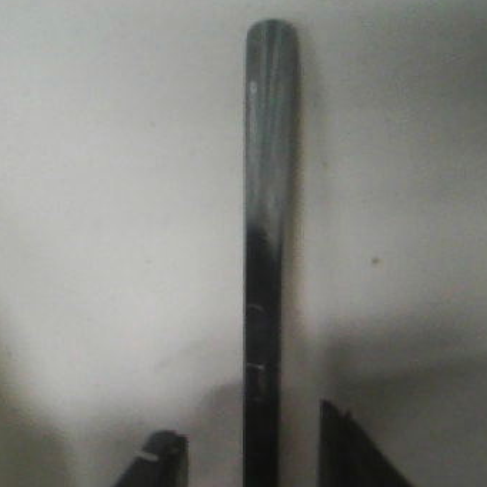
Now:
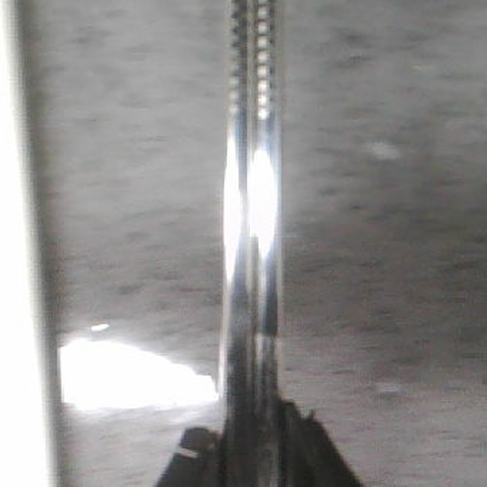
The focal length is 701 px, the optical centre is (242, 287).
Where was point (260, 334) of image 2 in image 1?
moved
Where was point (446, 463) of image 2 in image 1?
out of view
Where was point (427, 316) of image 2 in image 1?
out of view
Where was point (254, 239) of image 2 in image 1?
moved
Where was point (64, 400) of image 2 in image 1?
out of view
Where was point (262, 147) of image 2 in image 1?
moved
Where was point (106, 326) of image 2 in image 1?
out of view
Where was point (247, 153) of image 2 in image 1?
moved
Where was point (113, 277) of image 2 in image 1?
out of view
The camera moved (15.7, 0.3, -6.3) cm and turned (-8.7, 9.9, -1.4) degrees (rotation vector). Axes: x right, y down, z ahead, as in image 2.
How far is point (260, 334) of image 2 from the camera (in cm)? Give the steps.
Same point in image 1: it moved, so can't triangulate
Depth ≈ 11.0 cm
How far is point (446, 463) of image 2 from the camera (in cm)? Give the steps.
Same point in image 1: out of view, so can't triangulate
Depth ≈ 21.0 cm
